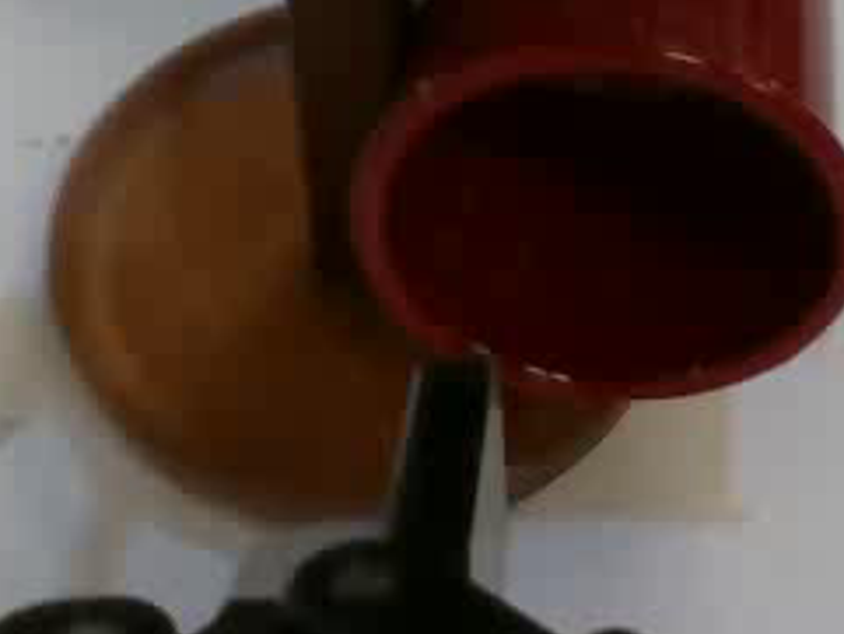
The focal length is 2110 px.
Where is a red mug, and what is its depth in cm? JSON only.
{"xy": [611, 187], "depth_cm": 46.7}
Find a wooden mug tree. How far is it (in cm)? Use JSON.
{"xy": [229, 334], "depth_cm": 47.8}
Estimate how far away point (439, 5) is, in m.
0.414
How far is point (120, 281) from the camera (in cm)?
48.5
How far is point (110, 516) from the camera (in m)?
0.463
